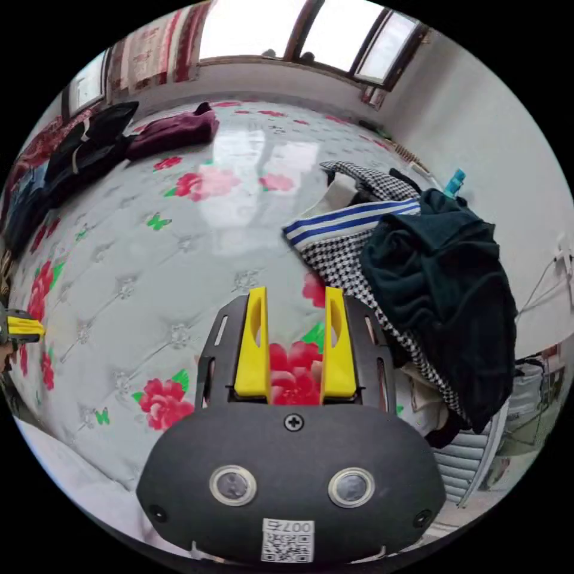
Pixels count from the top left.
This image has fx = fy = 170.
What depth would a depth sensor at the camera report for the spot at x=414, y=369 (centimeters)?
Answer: ~22.3 cm
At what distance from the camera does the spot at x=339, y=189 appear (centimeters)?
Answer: ~28.4 cm
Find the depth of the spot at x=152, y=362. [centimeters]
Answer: ~16.8 cm
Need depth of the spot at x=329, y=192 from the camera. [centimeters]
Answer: ~29.7 cm
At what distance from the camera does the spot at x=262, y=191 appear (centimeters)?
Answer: ~31.5 cm
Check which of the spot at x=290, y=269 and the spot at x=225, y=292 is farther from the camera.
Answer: the spot at x=290, y=269
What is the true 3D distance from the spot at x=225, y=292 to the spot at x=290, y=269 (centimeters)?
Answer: ~10.6 cm
